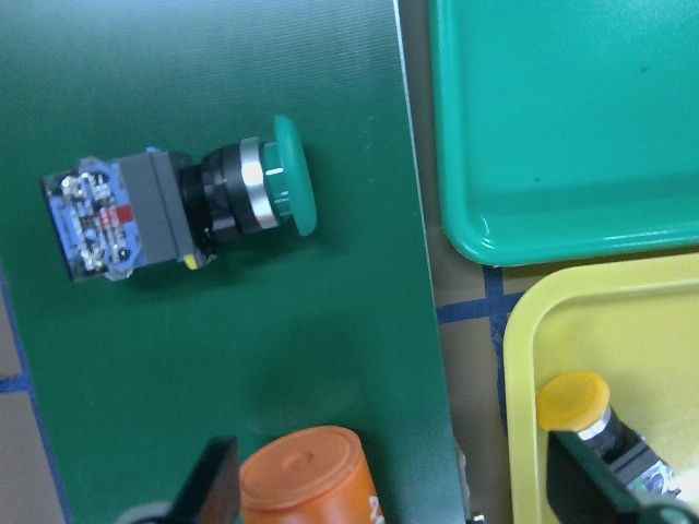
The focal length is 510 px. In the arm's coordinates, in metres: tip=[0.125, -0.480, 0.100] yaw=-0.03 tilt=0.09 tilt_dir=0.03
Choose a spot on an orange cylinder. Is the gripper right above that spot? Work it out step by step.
Orange cylinder: at (311, 480)
Spot straight below the gripper: (375, 403)
Gap right in the image ≈ -0.024 m
Gap up in the image ≈ -0.009 m
Image right, in the arm's axes = (cos(yaw), sin(yaw)) = (cos(-0.03), sin(-0.03)) = (1.000, -0.030)
Image up, in the arm's axes = (-sin(yaw), cos(yaw)) = (0.030, 1.000)
Move = gap right × image right + gap up × image up = -0.024 × (1.000, -0.030) + (-0.009) × (0.030, 1.000) = (-0.024, -0.008) m
New position = tip + move = (0.125, -0.480) + (-0.024, -0.008) = (0.101, -0.488) m
Length of the move = √((-0.024)² + (-0.008)²) = 0.025 m
Lined up (within 0.02 m)? 0.025 ≥ 0.02, so no
